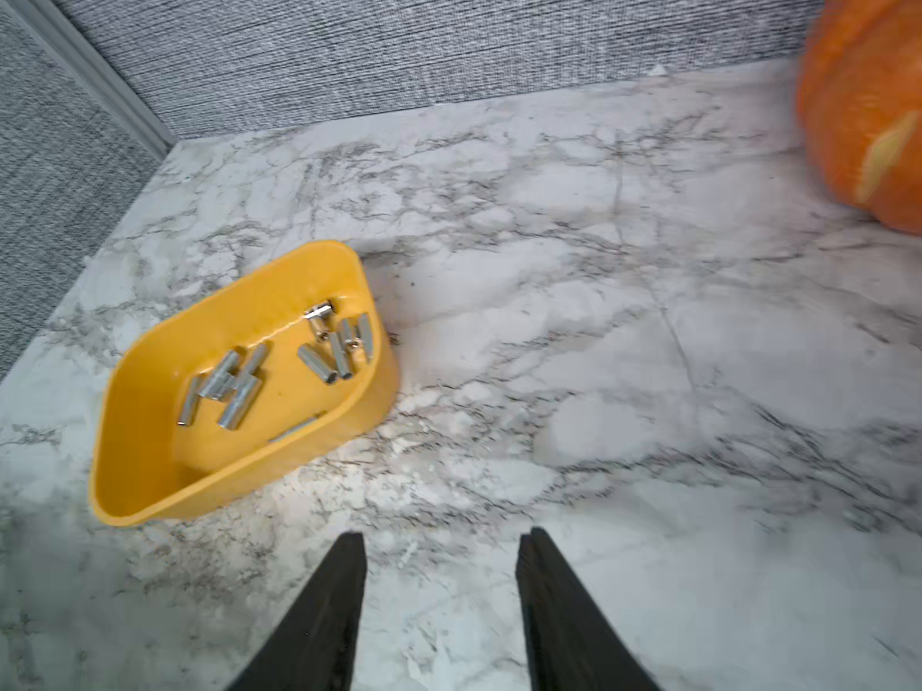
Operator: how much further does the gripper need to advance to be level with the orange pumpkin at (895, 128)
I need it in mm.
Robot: Something like 176 mm.
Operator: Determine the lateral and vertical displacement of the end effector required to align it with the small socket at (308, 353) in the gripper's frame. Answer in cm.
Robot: Shift 12.3 cm left and 8.3 cm down.
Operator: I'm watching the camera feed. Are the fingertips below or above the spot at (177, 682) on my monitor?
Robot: In the image, the fingertips are above the spot at (177, 682).
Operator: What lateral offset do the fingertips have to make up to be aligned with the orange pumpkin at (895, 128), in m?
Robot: Just about 0.247 m right.
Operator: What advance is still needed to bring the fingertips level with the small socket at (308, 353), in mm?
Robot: Estimated 242 mm.
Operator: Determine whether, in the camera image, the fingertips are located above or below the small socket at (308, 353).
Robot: The fingertips appear below the small socket at (308, 353) in the camera image.
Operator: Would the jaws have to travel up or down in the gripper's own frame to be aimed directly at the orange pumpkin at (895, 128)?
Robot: Move the gripper up.
